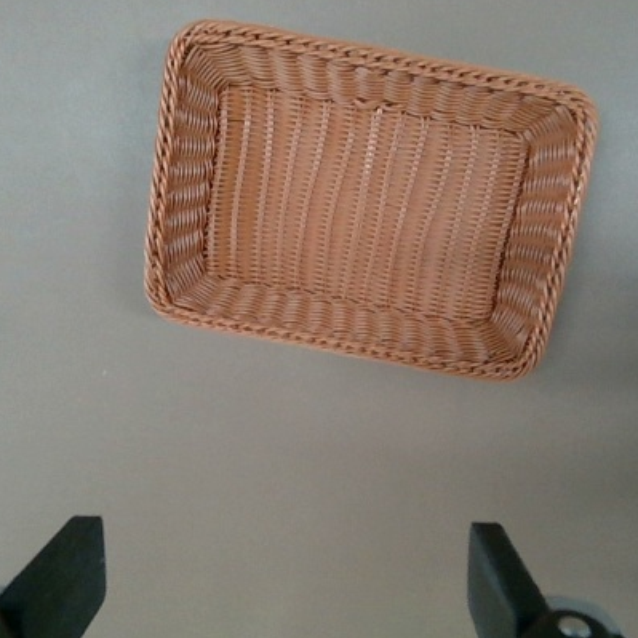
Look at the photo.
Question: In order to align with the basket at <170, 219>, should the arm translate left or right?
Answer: left

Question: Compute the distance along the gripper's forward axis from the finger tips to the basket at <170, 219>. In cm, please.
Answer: 37.1

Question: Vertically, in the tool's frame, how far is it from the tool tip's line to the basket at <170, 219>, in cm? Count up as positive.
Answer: +11.6

